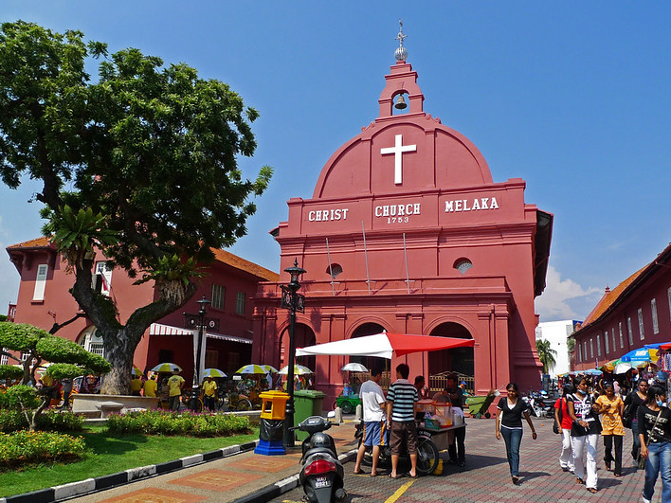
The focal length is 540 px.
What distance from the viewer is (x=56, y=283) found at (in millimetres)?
26548

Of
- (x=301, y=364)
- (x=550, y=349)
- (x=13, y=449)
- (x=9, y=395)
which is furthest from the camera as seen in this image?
(x=550, y=349)

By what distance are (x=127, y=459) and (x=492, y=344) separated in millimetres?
16092

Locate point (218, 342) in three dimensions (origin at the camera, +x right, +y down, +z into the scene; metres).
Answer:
(-6.21, 4.83, 28.68)

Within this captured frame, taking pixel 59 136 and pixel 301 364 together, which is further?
pixel 301 364

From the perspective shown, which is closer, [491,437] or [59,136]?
[491,437]

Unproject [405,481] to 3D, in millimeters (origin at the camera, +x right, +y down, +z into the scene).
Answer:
(1031, 3408, 7986)

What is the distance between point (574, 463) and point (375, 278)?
654 inches

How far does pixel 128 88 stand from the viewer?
58.3ft

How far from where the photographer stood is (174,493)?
6835 millimetres

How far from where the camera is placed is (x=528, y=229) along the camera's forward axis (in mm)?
24416

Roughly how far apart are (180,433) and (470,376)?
14548 millimetres

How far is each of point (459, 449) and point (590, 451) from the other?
8.14ft

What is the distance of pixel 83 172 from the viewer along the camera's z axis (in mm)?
18747

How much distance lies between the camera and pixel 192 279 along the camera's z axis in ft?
65.9

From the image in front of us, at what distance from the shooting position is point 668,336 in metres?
20.3

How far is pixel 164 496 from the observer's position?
662 centimetres

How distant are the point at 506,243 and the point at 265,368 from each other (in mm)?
12065

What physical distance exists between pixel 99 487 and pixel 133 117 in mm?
12892

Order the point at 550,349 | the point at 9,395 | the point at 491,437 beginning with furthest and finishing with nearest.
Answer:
the point at 550,349
the point at 491,437
the point at 9,395

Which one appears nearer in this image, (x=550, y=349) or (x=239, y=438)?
(x=239, y=438)

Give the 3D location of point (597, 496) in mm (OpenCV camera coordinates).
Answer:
(3518, 3296, 7254)

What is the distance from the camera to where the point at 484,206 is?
2545cm
